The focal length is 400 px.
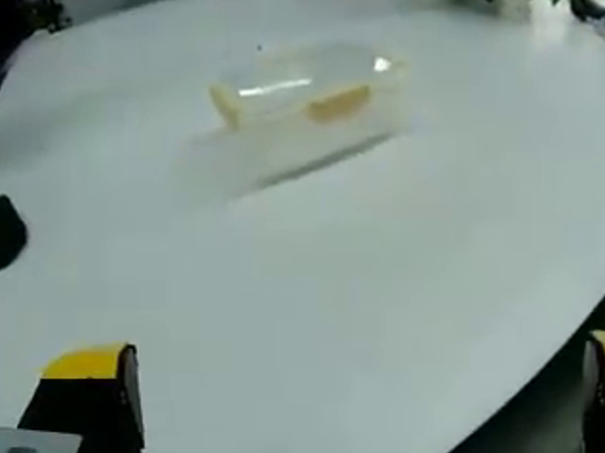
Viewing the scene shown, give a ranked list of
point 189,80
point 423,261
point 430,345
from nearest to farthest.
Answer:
point 430,345 → point 423,261 → point 189,80

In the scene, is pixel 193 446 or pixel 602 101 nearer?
pixel 193 446

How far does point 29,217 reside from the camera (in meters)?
0.358

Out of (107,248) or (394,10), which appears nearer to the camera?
(107,248)

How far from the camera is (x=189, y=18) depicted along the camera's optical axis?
0.821 m

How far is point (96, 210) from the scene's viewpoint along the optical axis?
0.362 meters

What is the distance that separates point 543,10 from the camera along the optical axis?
79.7 centimetres

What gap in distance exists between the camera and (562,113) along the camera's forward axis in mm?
427

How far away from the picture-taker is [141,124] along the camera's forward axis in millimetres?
473

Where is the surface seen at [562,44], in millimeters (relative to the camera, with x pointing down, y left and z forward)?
(-344, -505, 611)

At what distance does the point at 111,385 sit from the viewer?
3.46 inches

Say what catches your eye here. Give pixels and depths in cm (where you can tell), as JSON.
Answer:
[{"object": "white table", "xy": [314, 273], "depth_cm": 29.6}, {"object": "clear plastic food container", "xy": [309, 90]}]

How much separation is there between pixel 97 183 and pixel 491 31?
72.9 centimetres

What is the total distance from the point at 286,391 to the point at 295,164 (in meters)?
0.220

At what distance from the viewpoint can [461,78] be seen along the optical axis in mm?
505

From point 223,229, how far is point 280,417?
166mm

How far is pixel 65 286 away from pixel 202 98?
315 mm

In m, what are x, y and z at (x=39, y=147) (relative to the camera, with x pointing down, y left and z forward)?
(-0.088, 0.363, 0.457)
